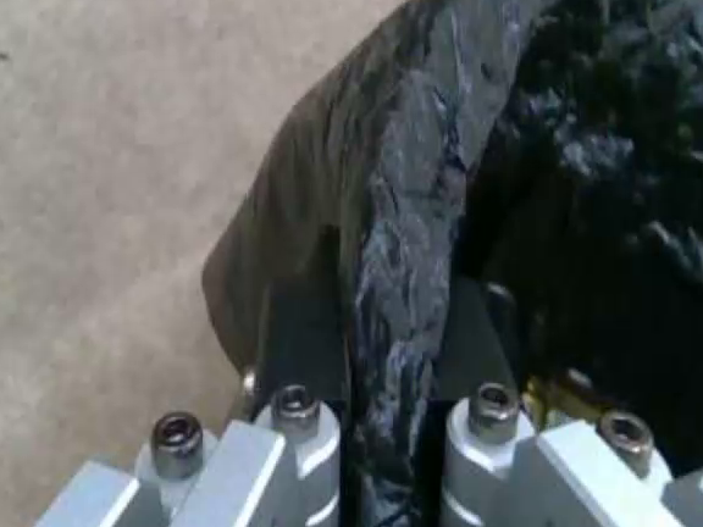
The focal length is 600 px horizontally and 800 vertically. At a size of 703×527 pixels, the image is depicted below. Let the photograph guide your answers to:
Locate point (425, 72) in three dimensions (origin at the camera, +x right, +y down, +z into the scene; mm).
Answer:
(16, -32, 134)

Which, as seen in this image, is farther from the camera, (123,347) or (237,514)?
(123,347)

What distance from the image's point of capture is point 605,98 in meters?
0.185

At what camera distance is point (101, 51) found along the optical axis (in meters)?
0.371

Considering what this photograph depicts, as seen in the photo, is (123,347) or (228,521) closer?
(228,521)

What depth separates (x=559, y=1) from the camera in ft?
0.553

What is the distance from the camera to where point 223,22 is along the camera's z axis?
435mm

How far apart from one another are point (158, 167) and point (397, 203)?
0.949ft

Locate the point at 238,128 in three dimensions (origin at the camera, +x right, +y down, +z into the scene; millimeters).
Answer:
(-81, -72, 421)

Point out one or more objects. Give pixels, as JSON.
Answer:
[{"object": "crinkled black bag liner", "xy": [647, 179]}]

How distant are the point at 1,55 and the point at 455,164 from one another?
31.2cm

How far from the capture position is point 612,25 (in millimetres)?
174

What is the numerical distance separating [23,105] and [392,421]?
312mm

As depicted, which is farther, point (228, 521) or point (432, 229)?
point (432, 229)

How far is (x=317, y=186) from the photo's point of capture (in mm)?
153

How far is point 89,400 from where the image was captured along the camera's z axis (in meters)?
0.320

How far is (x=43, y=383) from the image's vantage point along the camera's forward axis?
1.009 ft

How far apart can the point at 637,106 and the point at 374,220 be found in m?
0.109
